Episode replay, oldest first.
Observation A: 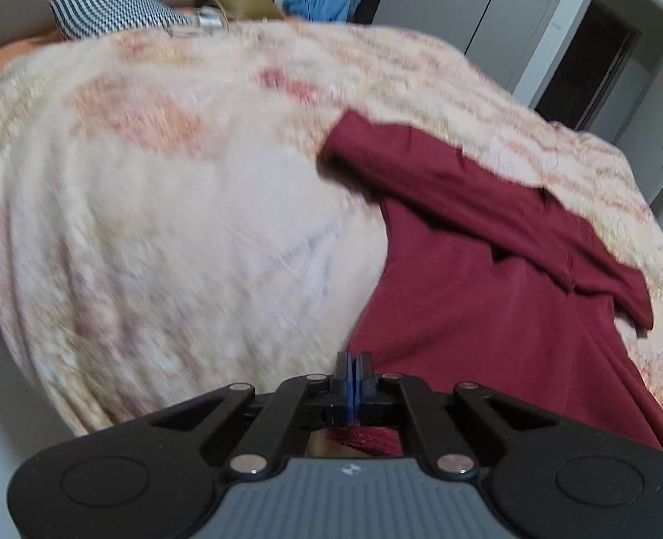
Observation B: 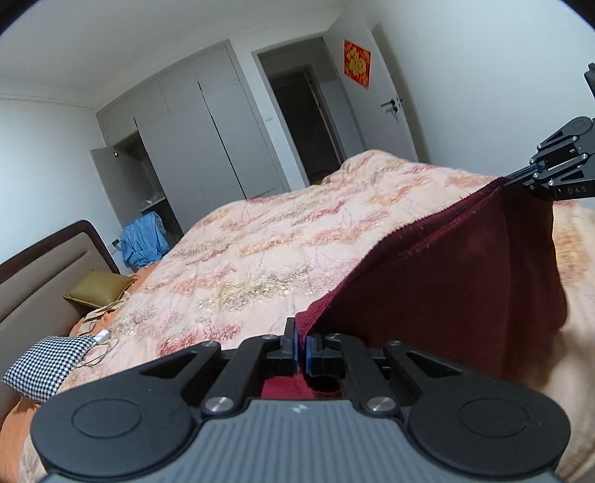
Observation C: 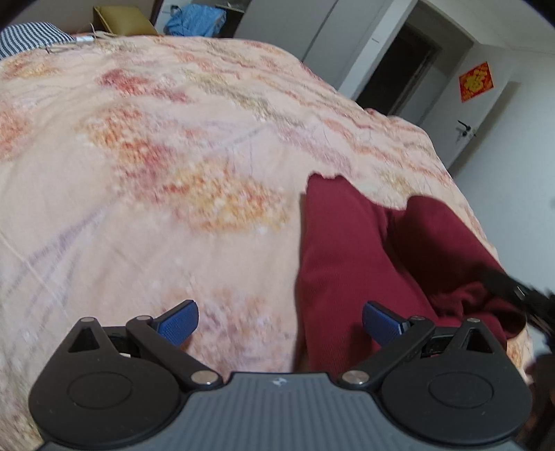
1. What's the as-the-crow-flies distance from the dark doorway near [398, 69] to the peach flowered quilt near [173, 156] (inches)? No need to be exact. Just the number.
173
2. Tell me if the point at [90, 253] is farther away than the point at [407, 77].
No
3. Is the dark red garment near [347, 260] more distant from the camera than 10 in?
No
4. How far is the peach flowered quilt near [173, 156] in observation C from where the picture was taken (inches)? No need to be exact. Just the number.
10
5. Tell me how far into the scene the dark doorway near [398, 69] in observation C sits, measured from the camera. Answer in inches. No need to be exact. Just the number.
123
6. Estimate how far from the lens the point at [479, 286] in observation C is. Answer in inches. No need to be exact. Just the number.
7
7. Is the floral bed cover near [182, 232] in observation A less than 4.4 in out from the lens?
No
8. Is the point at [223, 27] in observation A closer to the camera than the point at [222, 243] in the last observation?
No
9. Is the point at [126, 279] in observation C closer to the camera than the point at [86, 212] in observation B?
Yes
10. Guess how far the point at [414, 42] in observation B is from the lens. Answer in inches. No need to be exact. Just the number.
67
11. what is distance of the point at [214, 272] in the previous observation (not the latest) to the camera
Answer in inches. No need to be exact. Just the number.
38
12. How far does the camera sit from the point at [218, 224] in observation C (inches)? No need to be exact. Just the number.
9
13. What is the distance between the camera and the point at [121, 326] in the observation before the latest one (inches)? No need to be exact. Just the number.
31
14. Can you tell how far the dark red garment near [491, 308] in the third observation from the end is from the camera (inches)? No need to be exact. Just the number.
10
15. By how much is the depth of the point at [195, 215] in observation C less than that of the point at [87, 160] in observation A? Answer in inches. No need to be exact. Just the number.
2
